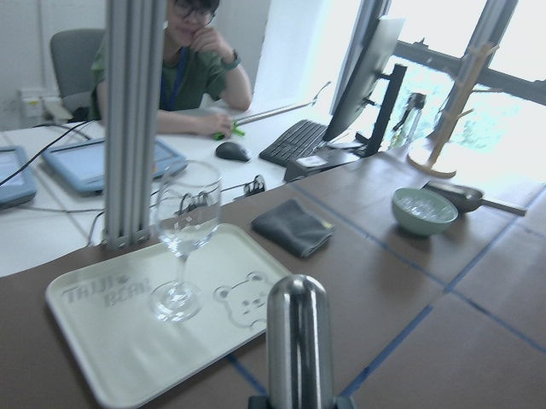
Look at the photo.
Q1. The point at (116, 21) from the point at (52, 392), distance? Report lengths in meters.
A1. Approximately 0.386 meters.

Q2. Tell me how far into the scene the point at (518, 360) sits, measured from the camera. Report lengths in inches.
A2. The depth is 19.5 inches.

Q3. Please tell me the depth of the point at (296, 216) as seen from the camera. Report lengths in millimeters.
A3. 671 millimeters, roughly.

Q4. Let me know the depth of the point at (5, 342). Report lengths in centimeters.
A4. Looks like 41.4 centimeters.

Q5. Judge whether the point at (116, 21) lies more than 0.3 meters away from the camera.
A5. Yes

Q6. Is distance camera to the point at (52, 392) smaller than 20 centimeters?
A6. No

